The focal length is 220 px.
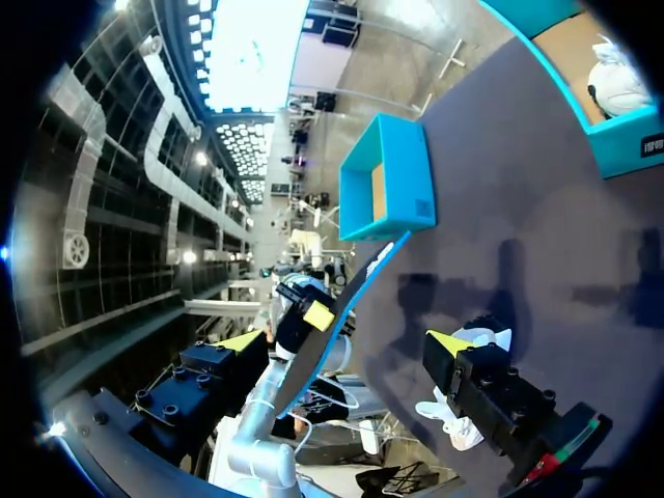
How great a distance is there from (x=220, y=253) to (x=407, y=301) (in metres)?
7.401

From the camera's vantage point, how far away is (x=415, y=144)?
1.648ft

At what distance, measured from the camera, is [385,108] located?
2.287m

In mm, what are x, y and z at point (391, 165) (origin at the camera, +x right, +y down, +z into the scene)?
(104, -207, 469)

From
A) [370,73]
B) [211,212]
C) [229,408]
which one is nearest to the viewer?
[229,408]

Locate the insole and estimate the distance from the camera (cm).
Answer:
(348, 301), 22.2 cm

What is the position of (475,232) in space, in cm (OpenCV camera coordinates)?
(25.8, -4.4, 38.2)

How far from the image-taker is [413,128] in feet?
1.666

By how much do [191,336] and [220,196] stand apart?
481.0 centimetres

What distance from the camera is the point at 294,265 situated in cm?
369.6

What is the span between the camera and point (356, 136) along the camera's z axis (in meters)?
3.292

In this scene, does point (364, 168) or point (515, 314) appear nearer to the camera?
point (515, 314)

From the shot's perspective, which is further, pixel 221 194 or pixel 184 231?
pixel 221 194

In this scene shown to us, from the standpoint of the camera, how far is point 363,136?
59.0cm

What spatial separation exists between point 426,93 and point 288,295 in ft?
6.952

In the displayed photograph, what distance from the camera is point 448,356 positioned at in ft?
0.257

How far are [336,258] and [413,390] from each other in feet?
10.819

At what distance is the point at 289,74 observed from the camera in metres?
1.140
